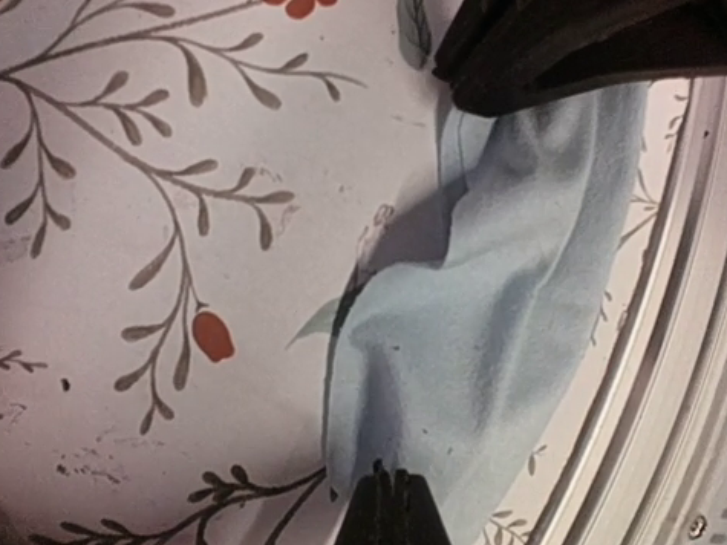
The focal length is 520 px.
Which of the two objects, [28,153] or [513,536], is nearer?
[28,153]

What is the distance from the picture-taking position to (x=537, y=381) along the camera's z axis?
0.116 m

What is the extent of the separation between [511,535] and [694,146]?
0.136 meters

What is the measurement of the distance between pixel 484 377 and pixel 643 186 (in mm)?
79

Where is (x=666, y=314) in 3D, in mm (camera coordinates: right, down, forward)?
(94, 15, 144)

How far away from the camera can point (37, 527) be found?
89 millimetres

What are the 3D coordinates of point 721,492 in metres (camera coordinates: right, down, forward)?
(0.140, 0.091, 0.162)

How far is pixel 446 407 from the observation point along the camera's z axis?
11.0 cm

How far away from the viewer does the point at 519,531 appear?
13.0 cm

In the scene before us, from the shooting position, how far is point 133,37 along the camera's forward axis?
0.091 metres

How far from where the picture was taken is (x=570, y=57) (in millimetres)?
97

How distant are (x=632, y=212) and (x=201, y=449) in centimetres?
12.9

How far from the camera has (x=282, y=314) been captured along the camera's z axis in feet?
0.346

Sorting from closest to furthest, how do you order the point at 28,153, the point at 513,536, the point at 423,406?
the point at 28,153 < the point at 423,406 < the point at 513,536

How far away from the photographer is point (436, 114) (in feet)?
0.376

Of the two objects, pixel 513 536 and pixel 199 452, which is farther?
pixel 513 536

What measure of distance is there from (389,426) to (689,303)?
0.111 meters

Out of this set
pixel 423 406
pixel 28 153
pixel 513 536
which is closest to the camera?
pixel 28 153

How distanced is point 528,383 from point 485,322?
18mm

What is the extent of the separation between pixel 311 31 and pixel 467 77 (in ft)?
0.115

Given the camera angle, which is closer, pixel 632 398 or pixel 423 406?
pixel 423 406

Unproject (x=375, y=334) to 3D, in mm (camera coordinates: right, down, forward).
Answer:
(3, 13, 110)

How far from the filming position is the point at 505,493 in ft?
0.380
